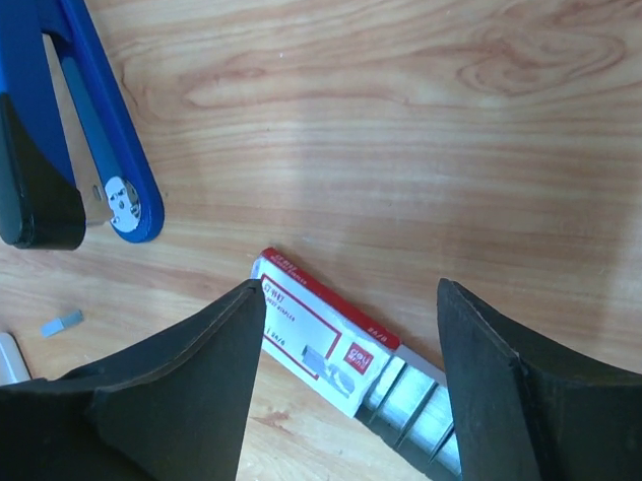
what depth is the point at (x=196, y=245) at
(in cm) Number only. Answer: 21.9
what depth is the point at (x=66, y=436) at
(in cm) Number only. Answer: 5.4
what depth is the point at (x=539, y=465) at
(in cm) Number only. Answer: 6.5
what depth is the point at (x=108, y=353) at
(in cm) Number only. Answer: 28.2
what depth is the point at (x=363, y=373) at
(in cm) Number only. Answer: 16.8
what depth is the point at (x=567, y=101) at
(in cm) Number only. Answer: 12.4
